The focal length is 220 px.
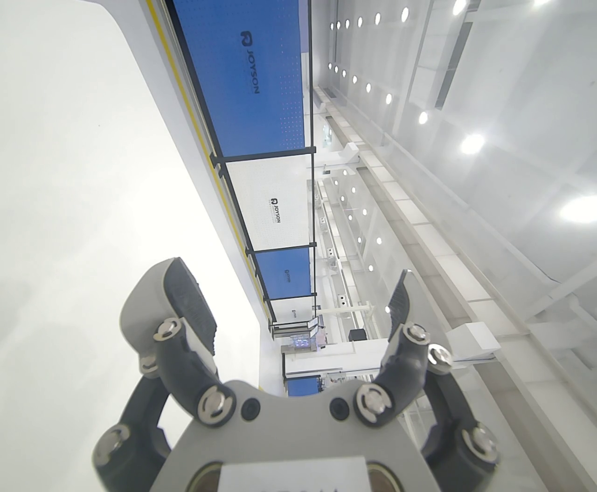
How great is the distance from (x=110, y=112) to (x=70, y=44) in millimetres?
68

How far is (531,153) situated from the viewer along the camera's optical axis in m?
2.28

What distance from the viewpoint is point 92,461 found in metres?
0.19

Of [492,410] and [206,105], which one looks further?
[492,410]

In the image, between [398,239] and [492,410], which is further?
[398,239]

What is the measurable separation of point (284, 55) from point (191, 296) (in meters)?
2.31

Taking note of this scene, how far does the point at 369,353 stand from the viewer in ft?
11.82

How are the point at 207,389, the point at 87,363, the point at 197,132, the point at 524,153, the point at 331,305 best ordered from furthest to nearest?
the point at 331,305 > the point at 524,153 > the point at 197,132 > the point at 87,363 > the point at 207,389

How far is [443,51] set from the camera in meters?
3.02

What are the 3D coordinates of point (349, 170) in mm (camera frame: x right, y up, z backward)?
(1423, 2365, -5561)

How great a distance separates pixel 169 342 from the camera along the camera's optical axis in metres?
0.07

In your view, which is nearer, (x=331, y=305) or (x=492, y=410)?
(x=492, y=410)

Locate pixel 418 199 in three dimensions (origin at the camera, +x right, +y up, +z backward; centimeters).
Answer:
(243.9, 120.2, -417.7)

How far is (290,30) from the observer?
1.59 m

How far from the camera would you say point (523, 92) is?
7.301ft

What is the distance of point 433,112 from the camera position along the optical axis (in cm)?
350.6

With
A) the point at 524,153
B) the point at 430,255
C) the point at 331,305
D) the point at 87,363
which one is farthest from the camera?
the point at 331,305

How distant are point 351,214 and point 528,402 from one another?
5.03 metres

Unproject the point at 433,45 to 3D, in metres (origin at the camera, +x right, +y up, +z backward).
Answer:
(2.175, 3.373, -3.189)

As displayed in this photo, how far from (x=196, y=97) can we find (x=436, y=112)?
3730mm

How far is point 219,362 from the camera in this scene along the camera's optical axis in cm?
52.1

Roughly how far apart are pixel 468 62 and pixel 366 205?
3.01m

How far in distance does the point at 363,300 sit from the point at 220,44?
5.22 meters
